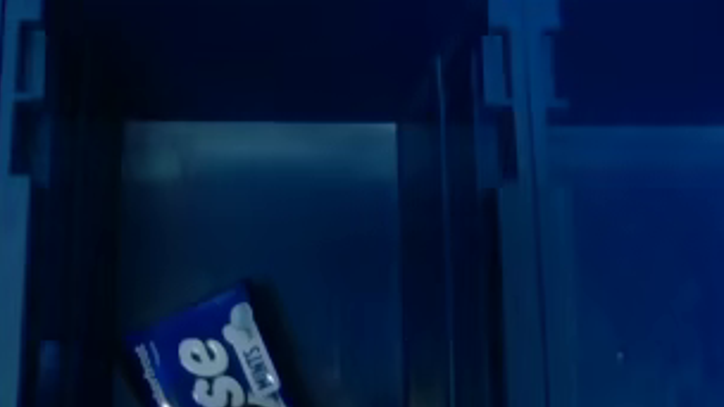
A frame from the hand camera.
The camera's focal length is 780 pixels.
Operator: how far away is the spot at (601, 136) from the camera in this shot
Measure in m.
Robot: 0.240
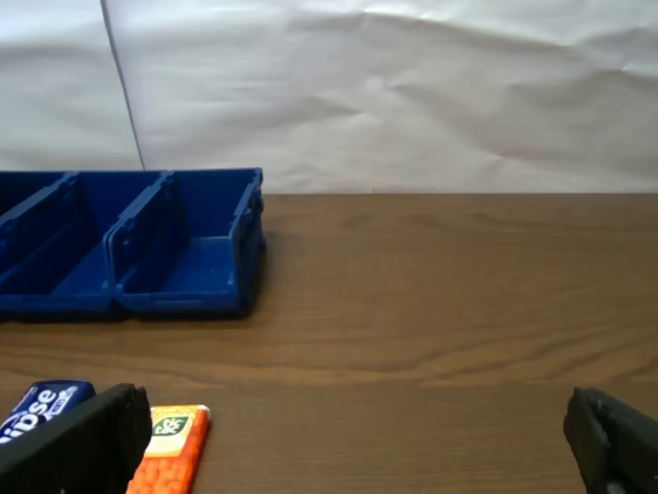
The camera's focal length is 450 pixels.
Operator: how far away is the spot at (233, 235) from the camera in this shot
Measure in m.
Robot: 0.369
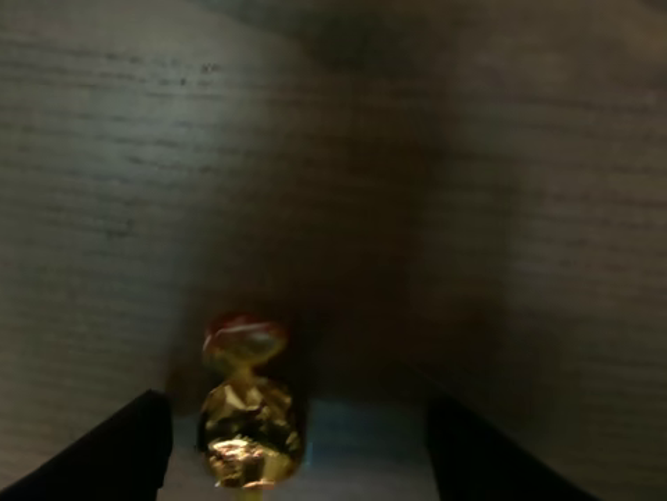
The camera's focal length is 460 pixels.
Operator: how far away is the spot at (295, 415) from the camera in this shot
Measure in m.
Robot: 0.093
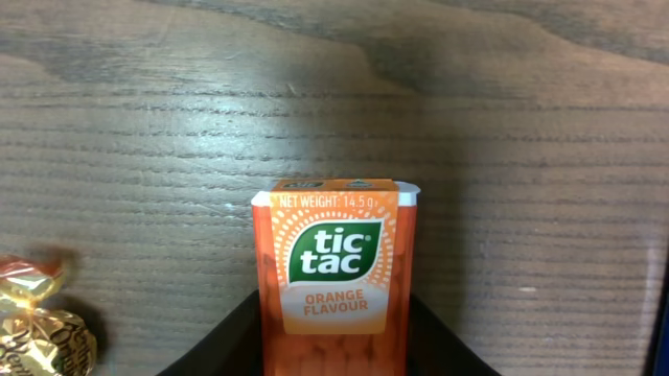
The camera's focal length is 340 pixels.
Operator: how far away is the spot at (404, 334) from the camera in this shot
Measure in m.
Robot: 0.076
